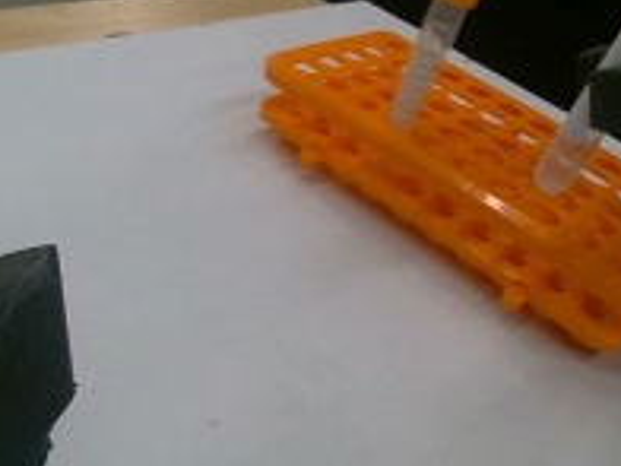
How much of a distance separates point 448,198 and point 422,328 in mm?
80

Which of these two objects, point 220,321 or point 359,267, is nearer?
point 220,321

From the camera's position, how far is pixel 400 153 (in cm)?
35.1

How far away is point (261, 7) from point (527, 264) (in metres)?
0.41

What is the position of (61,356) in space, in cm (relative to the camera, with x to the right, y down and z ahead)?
(-3.3, 1.7, 9.1)

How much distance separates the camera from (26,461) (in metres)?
0.08

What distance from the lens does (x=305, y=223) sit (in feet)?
1.18

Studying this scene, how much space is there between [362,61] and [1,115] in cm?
20.8

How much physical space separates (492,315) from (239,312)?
127mm

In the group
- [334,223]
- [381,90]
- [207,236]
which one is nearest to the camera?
[207,236]

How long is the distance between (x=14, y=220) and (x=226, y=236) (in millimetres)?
96

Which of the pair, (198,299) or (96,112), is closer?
(198,299)

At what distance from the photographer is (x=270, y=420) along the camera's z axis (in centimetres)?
25.6

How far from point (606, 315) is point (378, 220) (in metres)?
0.12

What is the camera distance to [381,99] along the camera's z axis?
1.257ft

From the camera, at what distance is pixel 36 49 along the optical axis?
48.3cm

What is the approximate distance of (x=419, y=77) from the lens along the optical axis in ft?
1.11

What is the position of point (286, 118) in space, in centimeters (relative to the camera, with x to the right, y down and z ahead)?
(-1.4, -6.6, 40.1)

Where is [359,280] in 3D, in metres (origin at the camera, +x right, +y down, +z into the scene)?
(0.024, 0.023, 0.333)

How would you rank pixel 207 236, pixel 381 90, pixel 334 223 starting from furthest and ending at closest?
pixel 381 90, pixel 334 223, pixel 207 236

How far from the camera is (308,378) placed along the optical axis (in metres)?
0.28

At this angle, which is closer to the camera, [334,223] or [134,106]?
[334,223]

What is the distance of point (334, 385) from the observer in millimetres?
277
